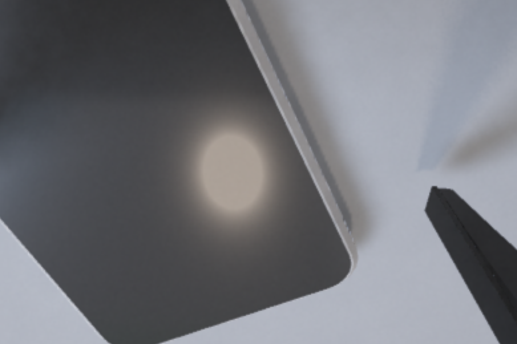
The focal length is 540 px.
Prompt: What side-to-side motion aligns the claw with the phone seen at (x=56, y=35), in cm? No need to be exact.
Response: left by 2 cm

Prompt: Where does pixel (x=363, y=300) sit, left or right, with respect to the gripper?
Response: right

